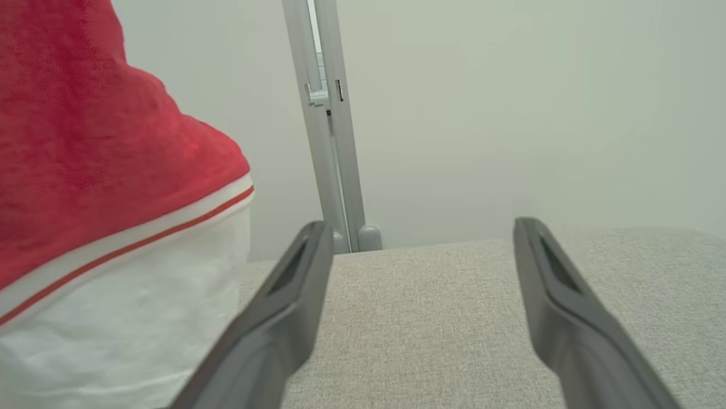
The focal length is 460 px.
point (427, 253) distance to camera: 18.4 inches
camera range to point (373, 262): 18.2 inches
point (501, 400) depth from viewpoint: 10.8 inches
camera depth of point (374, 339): 13.3 inches
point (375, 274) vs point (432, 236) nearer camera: point (375, 274)
